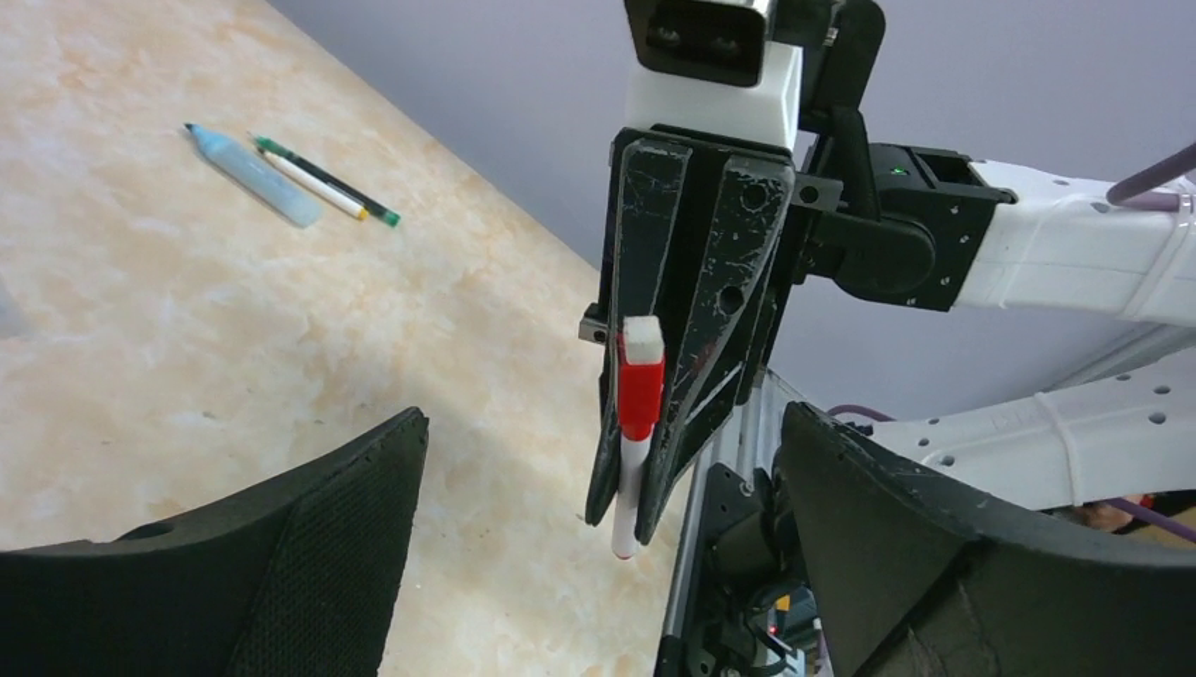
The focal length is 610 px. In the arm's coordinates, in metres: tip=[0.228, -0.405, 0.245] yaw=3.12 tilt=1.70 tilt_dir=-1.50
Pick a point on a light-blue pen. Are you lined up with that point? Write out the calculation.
Light-blue pen: pixel (226, 154)
Going straight down, the gripper lands: below the picture
Error right in the picture ~ -0.184 m
Error up in the picture ~ 0.298 m
Picture right, in the arm's axes = (cos(yaw), sin(yaw)) = (cos(3.12), sin(3.12)) = (-1.000, 0.022)
Picture up, in the arm's axes = (-sin(yaw), cos(yaw)) = (-0.022, -1.000)
Move = error right * picture right + error up * picture up = -0.184 * (-1.000, 0.022) + 0.298 * (-0.022, -1.000) = (0.177, -0.302) m
Target = tip + move = (0.228, -0.405) + (0.177, -0.302) = (0.405, -0.707) m
Distance to move = sqrt(0.177**2 + (-0.302)**2) = 0.350 m
Lined up (within 0.02 m)? 0.350 >= 0.02, so no
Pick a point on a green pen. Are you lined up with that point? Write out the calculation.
Green pen: pixel (267, 144)
Going straight down, the gripper lands: below the picture
Error right in the picture ~ -0.172 m
Error up in the picture ~ 0.340 m
Picture right, in the arm's axes = (cos(yaw), sin(yaw)) = (cos(3.12), sin(3.12)) = (-1.000, 0.022)
Picture up, in the arm's axes = (-sin(yaw), cos(yaw)) = (-0.022, -1.000)
Move = error right * picture right + error up * picture up = -0.172 * (-1.000, 0.022) + 0.340 * (-0.022, -1.000) = (0.165, -0.344) m
Target = tip + move = (0.228, -0.405) + (0.165, -0.344) = (0.393, -0.749) m
Distance to move = sqrt(0.165**2 + (-0.344)**2) = 0.382 m
Lined up (within 0.02 m)? 0.382 >= 0.02, so no
